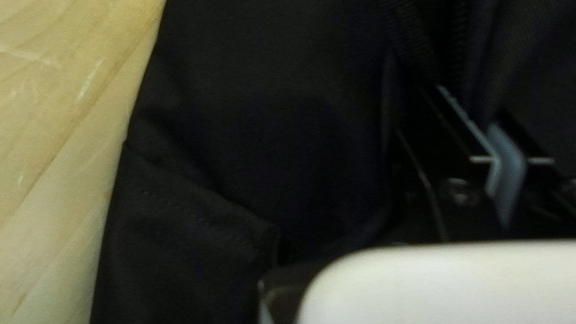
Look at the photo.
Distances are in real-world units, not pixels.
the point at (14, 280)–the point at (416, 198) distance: 19.0 cm
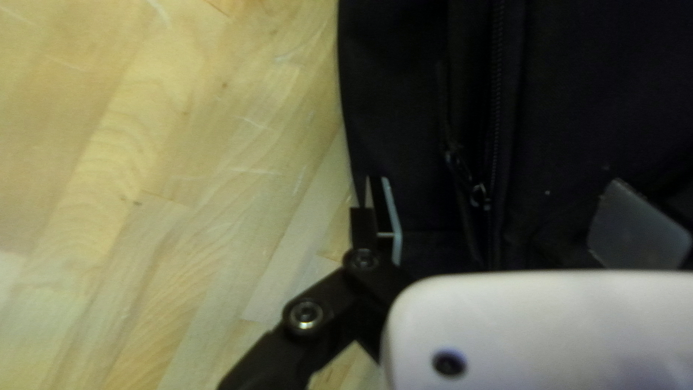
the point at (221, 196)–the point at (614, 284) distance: 18.0 cm
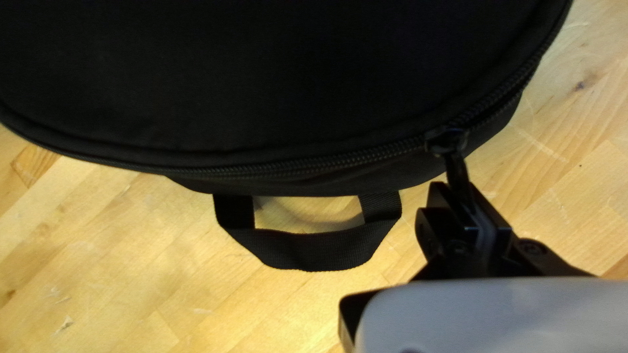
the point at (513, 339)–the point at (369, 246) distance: 14.1 cm
